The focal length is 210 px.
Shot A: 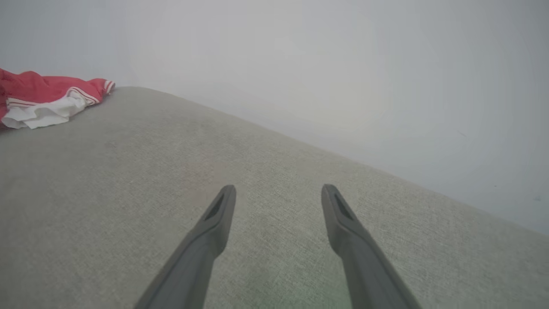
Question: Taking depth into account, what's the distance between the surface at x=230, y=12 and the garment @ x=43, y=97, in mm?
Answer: Close to 384 mm.

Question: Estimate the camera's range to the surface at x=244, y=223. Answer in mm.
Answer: The camera is 198 mm from the surface at x=244, y=223.

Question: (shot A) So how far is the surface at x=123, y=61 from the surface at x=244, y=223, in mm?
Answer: 749 mm or so.

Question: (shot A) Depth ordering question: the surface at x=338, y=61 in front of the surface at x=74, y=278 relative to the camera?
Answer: No

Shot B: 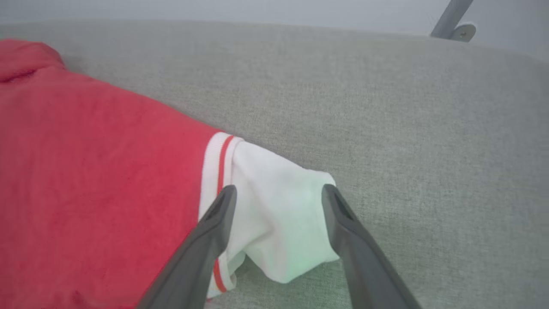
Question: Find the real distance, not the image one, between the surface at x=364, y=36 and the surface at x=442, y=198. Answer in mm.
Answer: Roughly 187 mm.

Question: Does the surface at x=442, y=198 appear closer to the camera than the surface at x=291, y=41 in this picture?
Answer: Yes

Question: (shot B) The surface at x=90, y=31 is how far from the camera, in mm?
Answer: Roughly 282 mm.

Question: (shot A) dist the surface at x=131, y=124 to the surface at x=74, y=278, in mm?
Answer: It comes to 260 mm.

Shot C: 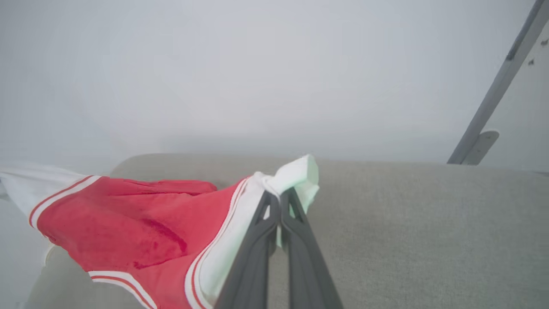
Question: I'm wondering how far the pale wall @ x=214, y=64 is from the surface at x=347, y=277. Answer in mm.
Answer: Approximately 469 mm.

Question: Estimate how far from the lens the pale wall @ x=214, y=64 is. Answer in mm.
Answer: The camera is 467 mm from the pale wall @ x=214, y=64.

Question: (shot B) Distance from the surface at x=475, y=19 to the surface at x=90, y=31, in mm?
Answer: That's roughly 674 mm.

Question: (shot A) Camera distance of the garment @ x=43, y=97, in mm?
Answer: Close to 375 mm.

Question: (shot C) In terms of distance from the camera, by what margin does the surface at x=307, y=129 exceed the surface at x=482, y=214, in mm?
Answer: The surface at x=307, y=129 sits 252 mm further back.

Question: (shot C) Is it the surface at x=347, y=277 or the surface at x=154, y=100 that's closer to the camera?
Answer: That's the surface at x=347, y=277.

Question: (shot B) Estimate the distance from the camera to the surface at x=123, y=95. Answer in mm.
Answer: 165 mm or so.

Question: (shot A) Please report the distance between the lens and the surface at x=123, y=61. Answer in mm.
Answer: 669 mm, roughly.

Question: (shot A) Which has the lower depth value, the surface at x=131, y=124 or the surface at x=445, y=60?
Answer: The surface at x=445, y=60 is closer.

